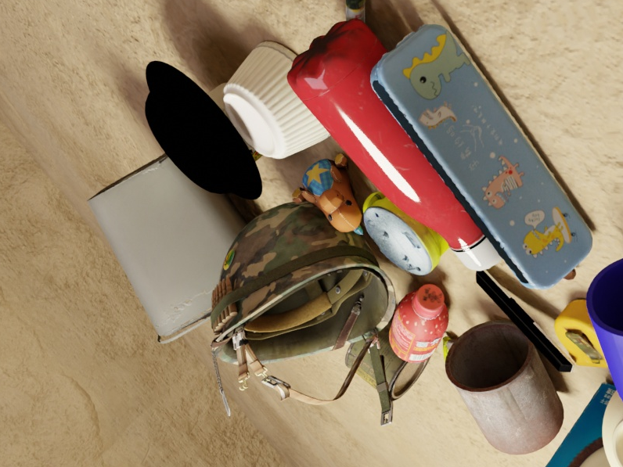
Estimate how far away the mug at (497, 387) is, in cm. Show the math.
Opposite edges: (470, 328), (543, 447)
True size across the view: about 14.3 cm
Apparent size = sqrt((543 - 470)^2 + (447 - 328)^2) = 140 px
Focal length: about 720 px
Depth = focal length * true size / apparent size = 720 * 14.3 / 140 = 73.5 cm
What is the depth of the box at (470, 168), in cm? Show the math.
Opposite edges: (398, 43), (572, 272)
True size across the view: about 20.4 cm
Apparent size = sqrt((572 - 398)^2 + (272 - 43)^2) = 288 px
Depth = focal length * true size / apparent size = 720 * 20.4 / 288 = 51.0 cm
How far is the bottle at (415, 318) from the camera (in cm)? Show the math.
Opposite edges: (432, 283), (406, 362)
True size across the view: about 9.2 cm
Apparent size = sqrt((432 - 406)^2 + (362 - 283)^2) = 83 px
Depth = focal length * true size / apparent size = 720 * 9.2 / 83 = 79.8 cm
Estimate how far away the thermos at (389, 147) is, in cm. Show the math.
Opposite edges: (314, 38), (495, 265)
True size across the view: about 23.2 cm
Apparent size = sqrt((495 - 314)^2 + (265 - 38)^2) = 290 px
Depth = focal length * true size / apparent size = 720 * 23.2 / 290 = 57.6 cm
